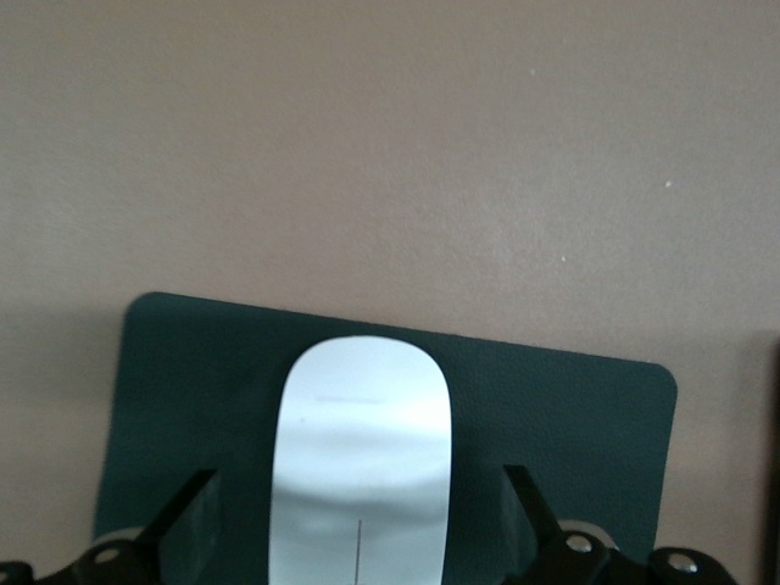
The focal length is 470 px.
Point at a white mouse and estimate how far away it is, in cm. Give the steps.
Pixel: (358, 450)
Edge pixels: (273, 459), (451, 464)
Span in the image = sqrt((451 - 273)^2 + (464 - 459)^2) = 178 px
Physical span: about 6.1 cm
Depth = focal length * physical span / span in the image = 470 * 6.1 / 178 = 16.1 cm
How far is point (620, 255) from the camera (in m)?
0.17
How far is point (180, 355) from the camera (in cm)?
16.6
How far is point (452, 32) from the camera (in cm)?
16.7
